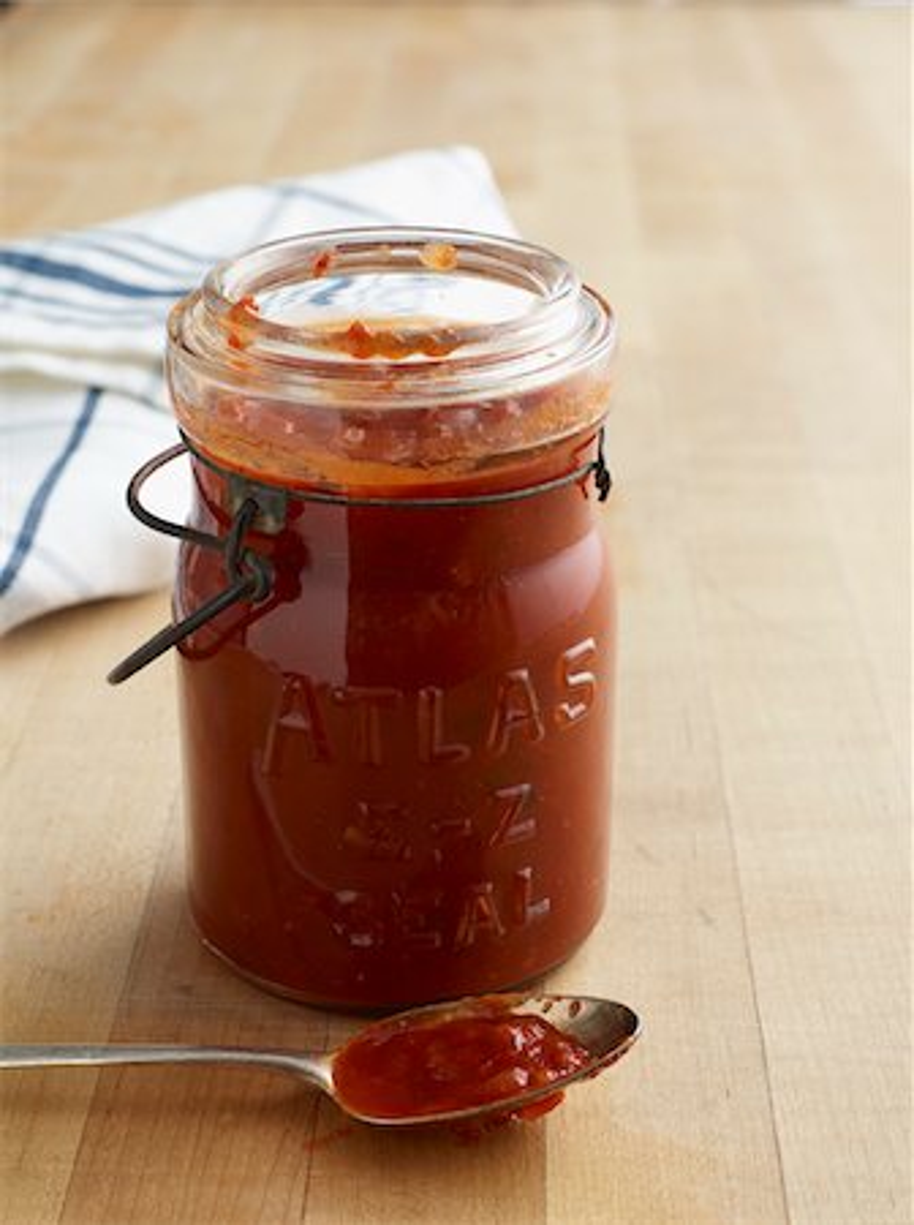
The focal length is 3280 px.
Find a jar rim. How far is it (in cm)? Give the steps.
Position in the image: (425, 357)
Endpoints: (170, 319), (610, 314)
Apparent size = sqrt((610 - 170)^2 + (319 - 314)^2) = 440 px
Actual size ≈ 7.9 cm
Distance = focal length * actual size / apparent size = 3280 * 7.9 / 440 = 58.9 cm
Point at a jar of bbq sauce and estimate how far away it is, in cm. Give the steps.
Position in the image: (393, 611)
Endpoints: (393, 230), (398, 1003)
Apparent size = sqrt((398 - 393)^2 + (1003 - 230)^2) = 773 px
Actual size ≈ 14.0 cm
Distance = focal length * actual size / apparent size = 3280 * 14.0 / 773 = 59.4 cm
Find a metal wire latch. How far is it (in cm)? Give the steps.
Position in the image: (232, 548)
Endpoints: (118, 684), (238, 480)
Apparent size = sqrt((238 - 118)^2 + (684 - 480)^2) = 237 px
Actual size ≈ 4.2 cm
Distance = focal length * actual size / apparent size = 3280 * 4.2 / 237 = 58.1 cm
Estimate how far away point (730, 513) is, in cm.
84.5
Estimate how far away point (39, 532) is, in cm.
77.6
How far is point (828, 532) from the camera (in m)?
0.832
